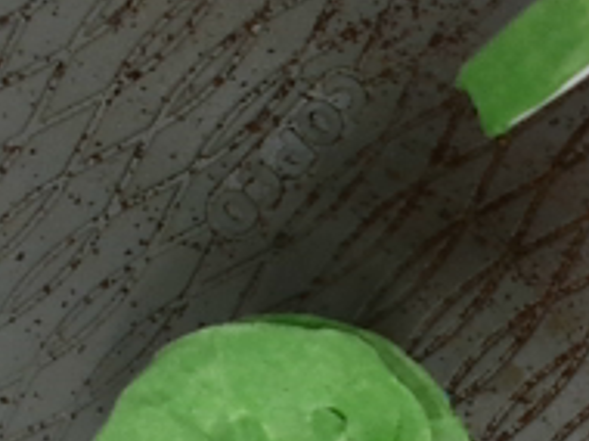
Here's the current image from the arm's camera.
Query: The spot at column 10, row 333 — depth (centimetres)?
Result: Maybe 16.7 centimetres.
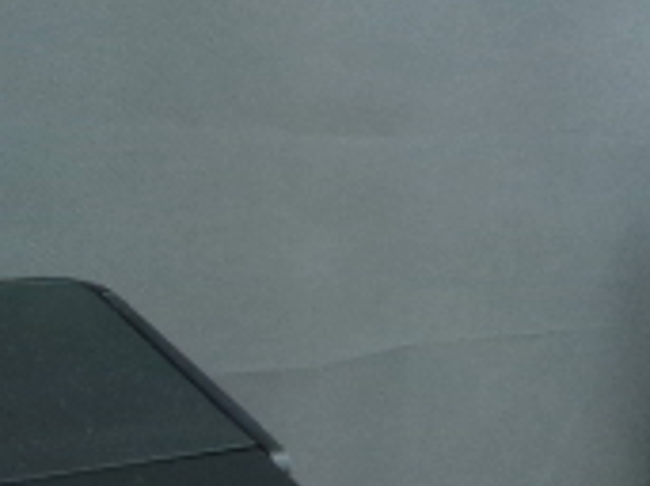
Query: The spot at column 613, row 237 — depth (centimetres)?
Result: Maybe 75.1 centimetres.
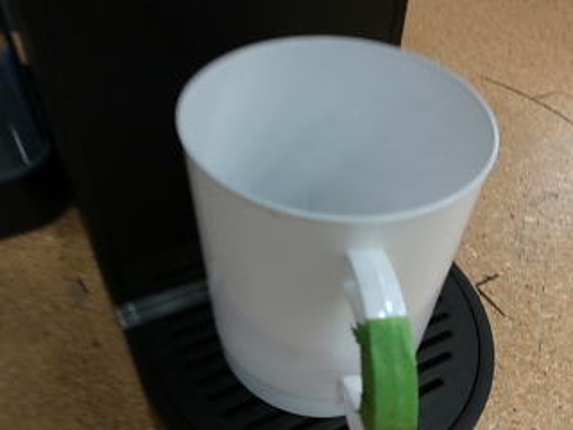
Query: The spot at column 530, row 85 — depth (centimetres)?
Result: Maybe 36.6 centimetres.
